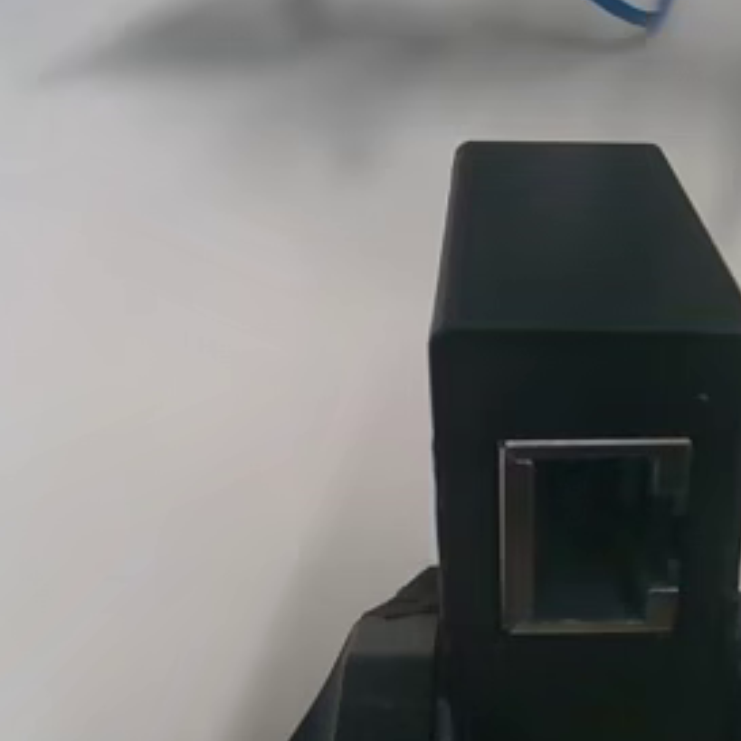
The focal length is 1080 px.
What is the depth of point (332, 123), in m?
0.284
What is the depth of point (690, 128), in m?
0.315
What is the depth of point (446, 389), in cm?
6.7
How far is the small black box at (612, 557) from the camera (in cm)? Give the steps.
Actual size ~ 2.0 cm
Edges: (441, 557), (739, 557)
Size in pixels = 739 - 441 = 298 px
Distance = focal length * actual size / size in pixels = 1080 * 2.0 / 298 = 7.2 cm
